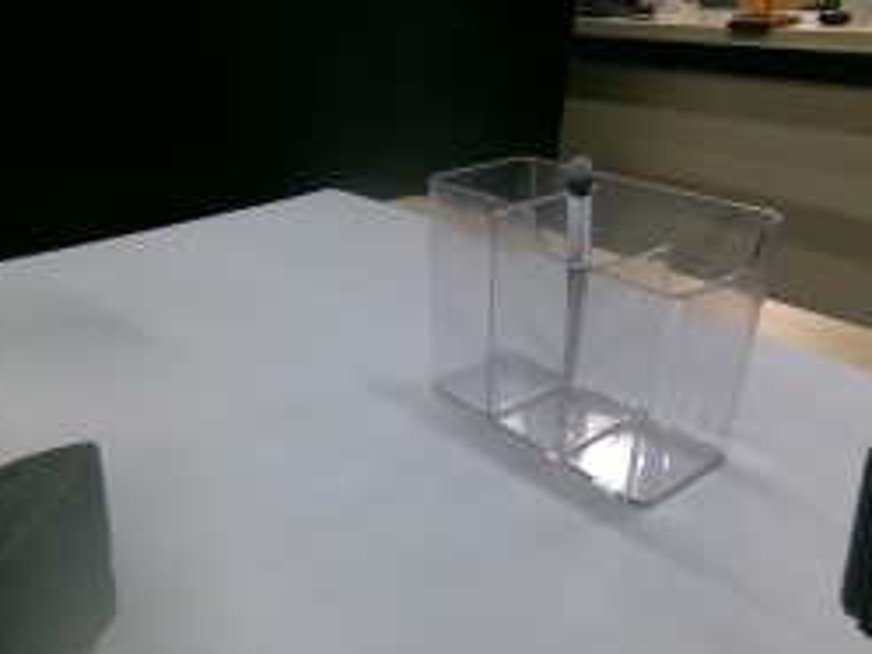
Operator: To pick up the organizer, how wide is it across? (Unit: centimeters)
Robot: 13.3
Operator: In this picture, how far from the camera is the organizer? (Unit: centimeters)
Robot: 26.4
